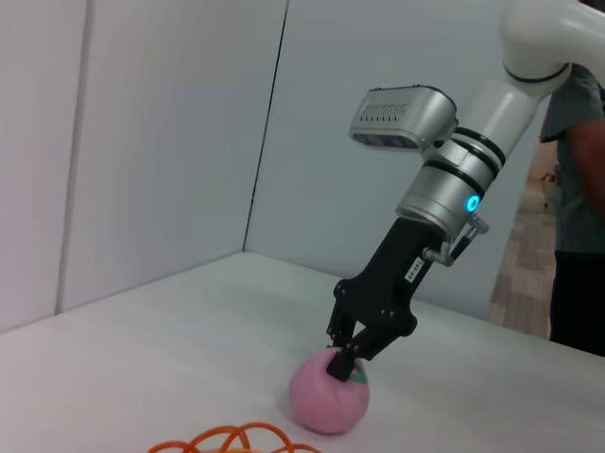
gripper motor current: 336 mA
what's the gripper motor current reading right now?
The gripper motor current is 336 mA.
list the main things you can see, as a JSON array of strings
["robot arm", "black gripper", "pink round fruit-like object", "orange looped object", "white table", "pale wall panels", "person in background"]
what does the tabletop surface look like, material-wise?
It looks like a smooth, plain white board or laminate, though the exact material is hard to confirm.
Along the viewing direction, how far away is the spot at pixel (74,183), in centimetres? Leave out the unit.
52.5
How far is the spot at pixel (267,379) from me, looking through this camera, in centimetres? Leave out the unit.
50.6
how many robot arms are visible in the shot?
There is one robot arm visible.
